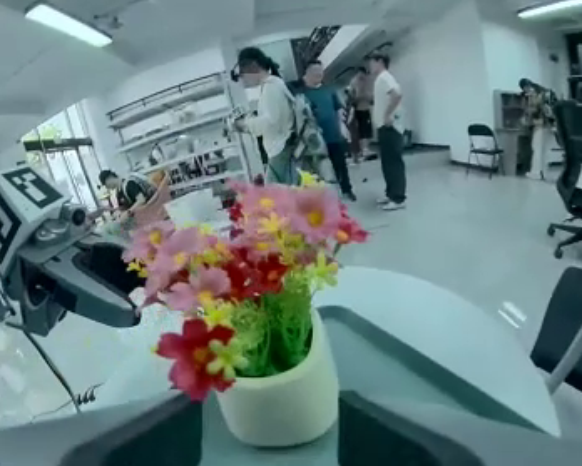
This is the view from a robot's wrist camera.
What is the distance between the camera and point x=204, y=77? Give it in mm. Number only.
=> 3821
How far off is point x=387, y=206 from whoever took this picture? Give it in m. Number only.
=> 2.605
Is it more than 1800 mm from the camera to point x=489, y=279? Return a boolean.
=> False
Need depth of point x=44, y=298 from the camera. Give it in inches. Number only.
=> 5.8
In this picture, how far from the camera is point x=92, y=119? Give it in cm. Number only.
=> 375.3
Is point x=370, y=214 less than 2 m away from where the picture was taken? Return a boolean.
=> False
